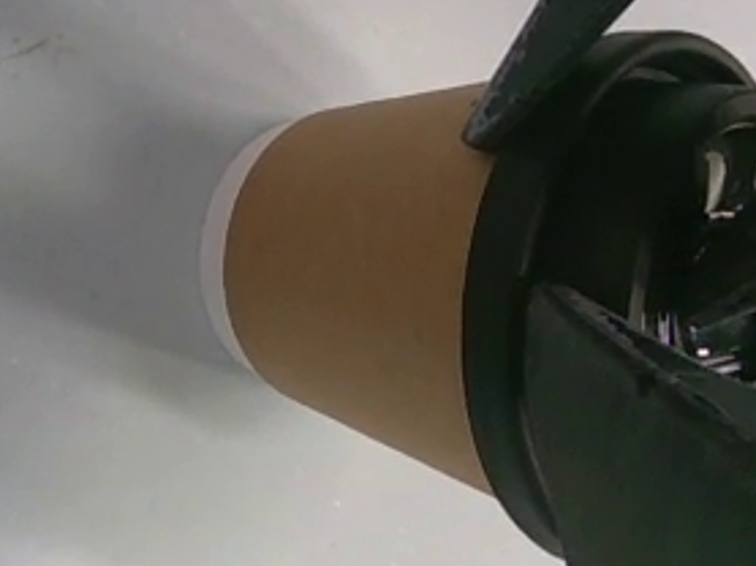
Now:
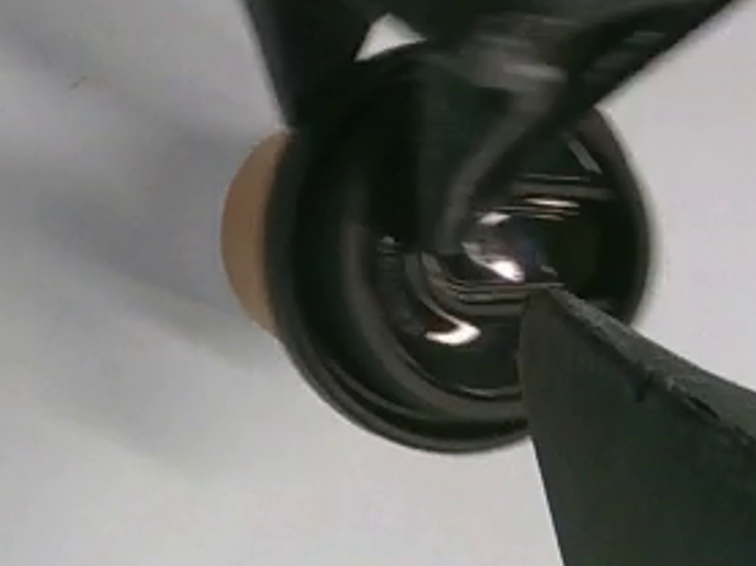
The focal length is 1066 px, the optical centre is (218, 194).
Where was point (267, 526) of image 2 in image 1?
out of view
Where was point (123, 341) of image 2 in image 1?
[87, 413]
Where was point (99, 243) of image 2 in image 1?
[57, 278]
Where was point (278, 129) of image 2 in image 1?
[268, 116]
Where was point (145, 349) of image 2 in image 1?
[114, 421]
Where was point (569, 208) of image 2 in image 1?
moved
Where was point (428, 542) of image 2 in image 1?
out of view
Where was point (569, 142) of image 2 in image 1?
moved
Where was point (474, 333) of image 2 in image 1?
hidden
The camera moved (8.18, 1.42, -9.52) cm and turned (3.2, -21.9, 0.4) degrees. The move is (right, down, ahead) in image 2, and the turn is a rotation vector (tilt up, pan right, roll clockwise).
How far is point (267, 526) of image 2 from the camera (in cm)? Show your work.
Match in image 1: out of view, so can't triangulate
Depth ≈ 31.1 cm
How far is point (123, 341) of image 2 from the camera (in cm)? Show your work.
Match in image 1: (87, 413)
Lens distortion: small
Without the rotation = (87, 413) rotated by (-3.2, 21.9, -0.4) degrees = (505, 483)
Parallax in x = 505 - 123 = 382 px
Pixels from centre = 505 - 218 = 287 px
Depth = (focal length × move right - pixels from centre × move ahead) / parallax = (1066 × 8.18 - 287 × (-9.52)) / 382 = (8719.88 - (-2732.24)) / 382 = 11452.12 / 382 = 30.0 cm
